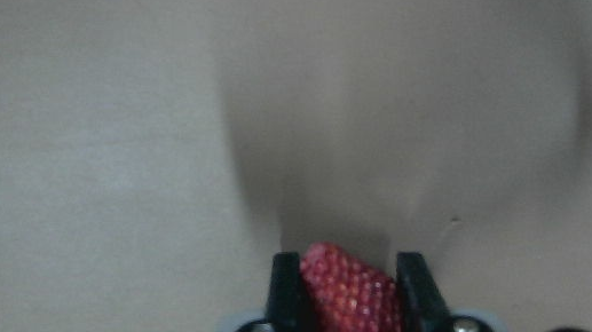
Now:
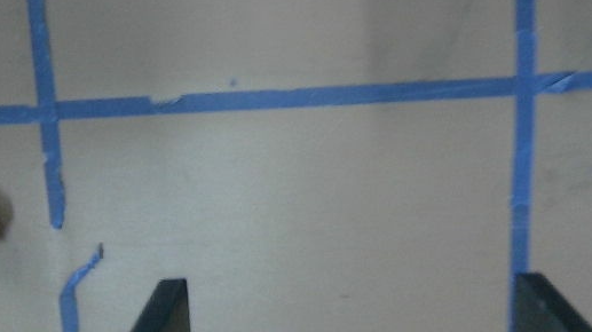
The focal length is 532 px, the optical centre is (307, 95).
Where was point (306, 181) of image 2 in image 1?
[378, 0]
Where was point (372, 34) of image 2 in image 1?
out of view
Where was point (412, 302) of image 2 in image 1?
[564, 220]
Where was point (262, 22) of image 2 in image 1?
out of view
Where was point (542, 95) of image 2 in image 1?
out of view
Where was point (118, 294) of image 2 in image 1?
[19, 242]
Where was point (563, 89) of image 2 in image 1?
out of view
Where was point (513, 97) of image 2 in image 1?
out of view
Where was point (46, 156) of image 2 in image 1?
out of view
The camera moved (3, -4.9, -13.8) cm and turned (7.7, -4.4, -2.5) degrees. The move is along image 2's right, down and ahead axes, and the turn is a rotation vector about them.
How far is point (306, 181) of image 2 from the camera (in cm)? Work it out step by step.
In image 1: (378, 0)
Lens distortion: small
With the camera's turn undone = (378, 0) rotated by (-7.7, 4.4, 2.5) degrees = (421, 76)
Parallax in x = 421 − 306 = 115 px
Pixels from centre = 421 − 307 = 114 px
Depth = (focal length × move right − pixels from centre × move ahead) ÷ parallax = (532 × 3 − 114 × (-13.8)) ÷ 115 = (1596 − (-1573.2)) ÷ 115 = 3169.2 ÷ 115 = 27.6 cm
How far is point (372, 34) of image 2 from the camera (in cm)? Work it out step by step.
In image 1: out of view, so can't triangulate
Depth ≈ 26.4 cm
